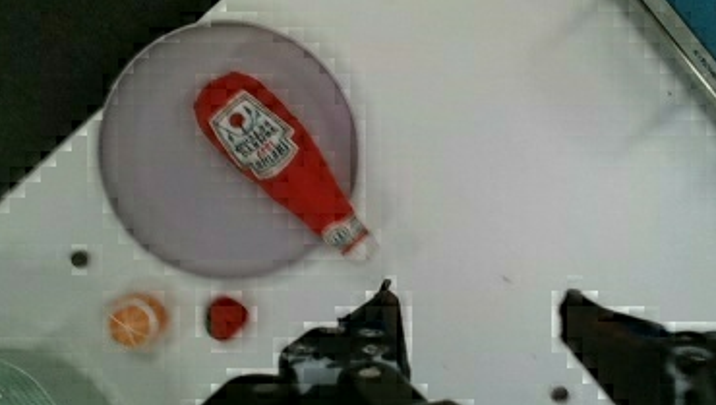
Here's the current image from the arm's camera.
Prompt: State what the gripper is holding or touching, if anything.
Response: Nothing; its jaws are open and empty.

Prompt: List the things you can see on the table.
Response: There is a round greyish plate, a red ketchup bottle, an orange citrus-like piece, a small red strawberry-like item, small dark round spots, and part of a greenish round object at the lower left.

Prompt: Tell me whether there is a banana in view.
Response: No, there isn't.

Prompt: distance between the ketchup @ (281, 165) and the surface at (660, 37)?
Response: 38.4cm

